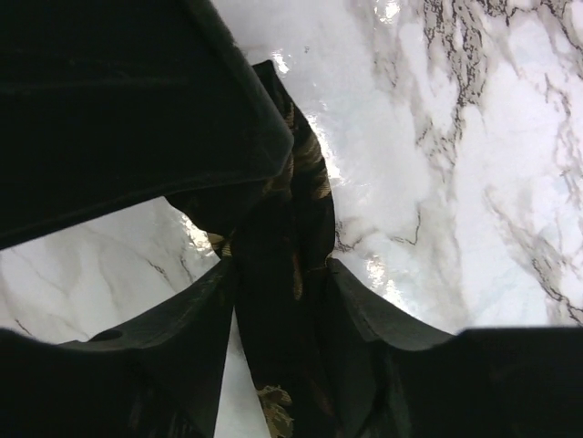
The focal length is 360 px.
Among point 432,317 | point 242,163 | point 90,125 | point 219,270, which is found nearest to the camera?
point 90,125

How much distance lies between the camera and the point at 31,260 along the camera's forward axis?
15.8cm

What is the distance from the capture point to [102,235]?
156mm

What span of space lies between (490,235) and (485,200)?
15mm

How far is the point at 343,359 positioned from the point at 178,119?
0.079 m

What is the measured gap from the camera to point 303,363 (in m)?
0.145

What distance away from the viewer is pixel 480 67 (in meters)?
0.147

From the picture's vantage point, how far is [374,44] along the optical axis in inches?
5.80

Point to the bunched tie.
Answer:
[305, 182]

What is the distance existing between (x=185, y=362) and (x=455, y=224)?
12.0 cm

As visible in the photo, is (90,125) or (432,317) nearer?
(90,125)

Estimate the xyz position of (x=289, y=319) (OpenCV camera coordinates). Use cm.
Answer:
(-0.2, 4.0, 14.4)

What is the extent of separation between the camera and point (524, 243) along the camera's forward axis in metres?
0.150

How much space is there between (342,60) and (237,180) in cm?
9.5

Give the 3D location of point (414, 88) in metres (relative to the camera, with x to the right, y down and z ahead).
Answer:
(0.050, -0.055, 0.148)

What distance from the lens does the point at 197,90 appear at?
0.191ft

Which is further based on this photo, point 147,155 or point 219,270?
point 219,270

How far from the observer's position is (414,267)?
0.498 feet
